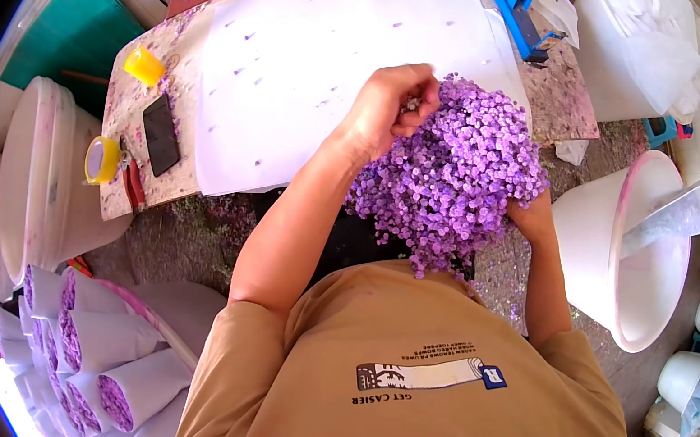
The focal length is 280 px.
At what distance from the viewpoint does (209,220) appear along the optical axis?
1.05 meters

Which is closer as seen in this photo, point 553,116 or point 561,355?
point 561,355

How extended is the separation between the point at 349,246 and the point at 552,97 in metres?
0.54

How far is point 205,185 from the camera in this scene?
45.6 cm

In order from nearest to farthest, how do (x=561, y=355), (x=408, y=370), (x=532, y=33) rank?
(x=408, y=370) → (x=561, y=355) → (x=532, y=33)

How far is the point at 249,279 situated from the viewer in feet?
0.97

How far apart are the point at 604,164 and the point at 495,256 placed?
3.279ft

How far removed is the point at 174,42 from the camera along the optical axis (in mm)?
464

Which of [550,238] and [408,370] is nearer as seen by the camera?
[408,370]

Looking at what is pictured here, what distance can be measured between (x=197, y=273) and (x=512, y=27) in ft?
4.61

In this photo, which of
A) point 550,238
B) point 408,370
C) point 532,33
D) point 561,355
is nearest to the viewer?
point 408,370

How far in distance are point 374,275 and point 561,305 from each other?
12.01 inches

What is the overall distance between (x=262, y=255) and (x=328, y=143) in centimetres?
13.9

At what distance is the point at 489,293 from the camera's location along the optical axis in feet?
3.57

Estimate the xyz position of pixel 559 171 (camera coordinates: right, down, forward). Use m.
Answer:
(1.034, -0.244, 1.085)

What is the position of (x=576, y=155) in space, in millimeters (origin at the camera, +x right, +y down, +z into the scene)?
(1122, -329, 1028)

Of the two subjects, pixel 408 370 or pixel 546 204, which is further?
pixel 546 204

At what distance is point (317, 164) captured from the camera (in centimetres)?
27.6

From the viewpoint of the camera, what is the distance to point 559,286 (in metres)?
0.33

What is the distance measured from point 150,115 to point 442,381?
2.08m

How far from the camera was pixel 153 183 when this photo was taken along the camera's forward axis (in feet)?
1.50

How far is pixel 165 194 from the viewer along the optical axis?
0.46 meters

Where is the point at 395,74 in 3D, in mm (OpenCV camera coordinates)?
(38, -132, 227)
